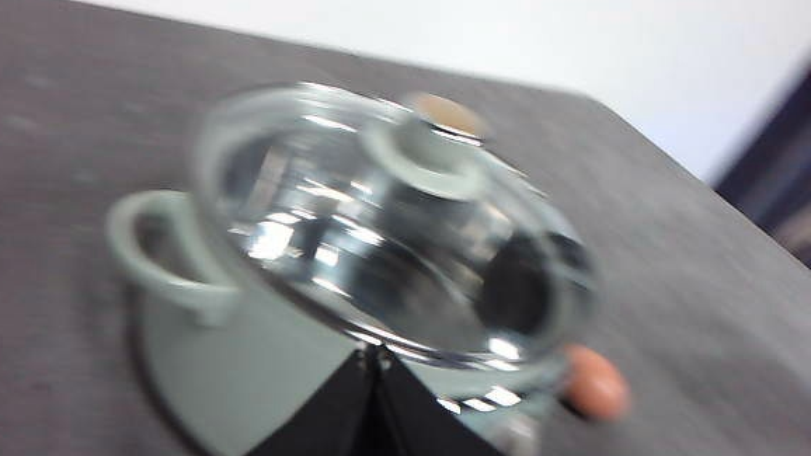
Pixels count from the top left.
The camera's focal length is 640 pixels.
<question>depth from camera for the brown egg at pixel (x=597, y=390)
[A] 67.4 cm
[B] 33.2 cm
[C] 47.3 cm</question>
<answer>[C]</answer>
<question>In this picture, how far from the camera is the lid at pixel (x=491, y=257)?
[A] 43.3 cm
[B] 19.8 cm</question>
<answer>[A]</answer>
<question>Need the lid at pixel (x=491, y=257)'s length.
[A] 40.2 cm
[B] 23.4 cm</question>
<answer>[B]</answer>
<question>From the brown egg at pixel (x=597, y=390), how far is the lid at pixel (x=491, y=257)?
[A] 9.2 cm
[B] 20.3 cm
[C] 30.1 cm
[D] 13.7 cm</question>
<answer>[D]</answer>
